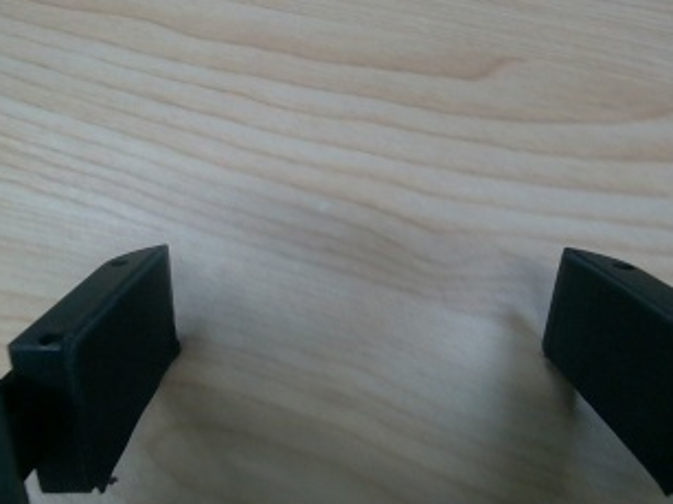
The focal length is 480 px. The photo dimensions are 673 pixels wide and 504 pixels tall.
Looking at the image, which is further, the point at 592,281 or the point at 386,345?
the point at 386,345

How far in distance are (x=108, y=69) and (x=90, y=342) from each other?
0.355 feet

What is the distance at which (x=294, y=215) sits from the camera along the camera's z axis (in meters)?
0.118

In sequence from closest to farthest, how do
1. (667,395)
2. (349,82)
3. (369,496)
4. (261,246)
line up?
1. (667,395)
2. (369,496)
3. (261,246)
4. (349,82)

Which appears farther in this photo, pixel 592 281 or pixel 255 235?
pixel 255 235

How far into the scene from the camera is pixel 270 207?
119 mm

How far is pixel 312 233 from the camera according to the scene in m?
0.116

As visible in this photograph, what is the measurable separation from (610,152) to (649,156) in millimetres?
10

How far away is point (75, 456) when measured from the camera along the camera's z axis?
62 mm

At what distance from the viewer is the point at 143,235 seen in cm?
11.4

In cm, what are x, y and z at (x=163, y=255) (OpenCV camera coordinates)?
(-3.2, 0.1, 8.6)

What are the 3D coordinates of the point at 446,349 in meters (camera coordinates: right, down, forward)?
(0.024, 0.021, 0.105)

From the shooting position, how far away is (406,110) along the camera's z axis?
13.5cm

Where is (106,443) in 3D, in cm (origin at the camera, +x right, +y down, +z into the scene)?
(-3.3, 2.8, 6.7)

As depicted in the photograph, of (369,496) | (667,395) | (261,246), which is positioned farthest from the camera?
(261,246)

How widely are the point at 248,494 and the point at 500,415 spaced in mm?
53

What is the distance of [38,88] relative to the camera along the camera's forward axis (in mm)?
135

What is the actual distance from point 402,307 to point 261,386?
0.116 feet

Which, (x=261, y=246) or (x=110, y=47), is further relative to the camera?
(x=110, y=47)

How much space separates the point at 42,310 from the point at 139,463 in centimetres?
4.2

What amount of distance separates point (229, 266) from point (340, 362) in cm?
3.4

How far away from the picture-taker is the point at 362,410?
9.8 centimetres

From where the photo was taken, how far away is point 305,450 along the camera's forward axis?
94mm
